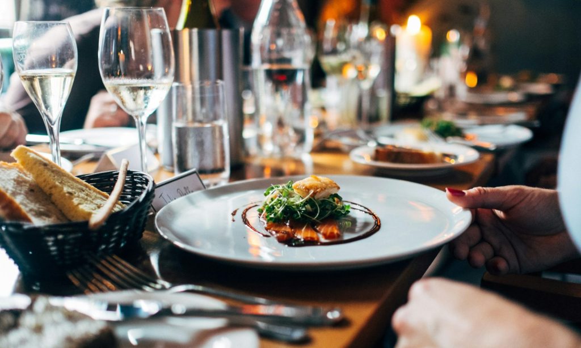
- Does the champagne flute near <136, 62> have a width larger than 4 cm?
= yes
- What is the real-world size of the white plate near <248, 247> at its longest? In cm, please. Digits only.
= 29.9
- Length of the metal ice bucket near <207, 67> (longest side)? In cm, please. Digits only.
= 19.7
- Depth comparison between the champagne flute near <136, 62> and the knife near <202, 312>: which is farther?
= champagne flute
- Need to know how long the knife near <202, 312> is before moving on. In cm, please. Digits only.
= 21.4
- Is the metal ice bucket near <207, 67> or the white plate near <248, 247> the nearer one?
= white plate
